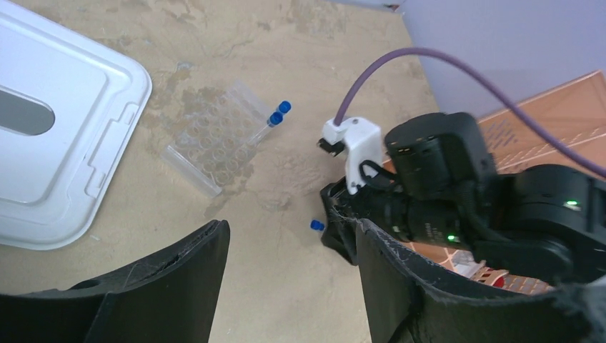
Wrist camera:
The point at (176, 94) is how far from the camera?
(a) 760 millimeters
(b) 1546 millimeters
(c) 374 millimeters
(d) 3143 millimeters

c

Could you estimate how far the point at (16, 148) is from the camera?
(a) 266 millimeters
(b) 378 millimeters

a

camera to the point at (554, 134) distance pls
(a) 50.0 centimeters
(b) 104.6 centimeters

a

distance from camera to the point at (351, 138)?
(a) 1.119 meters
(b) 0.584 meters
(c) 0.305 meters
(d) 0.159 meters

c

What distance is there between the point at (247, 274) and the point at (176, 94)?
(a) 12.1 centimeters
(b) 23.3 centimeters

b

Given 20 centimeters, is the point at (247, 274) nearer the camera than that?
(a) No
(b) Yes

a

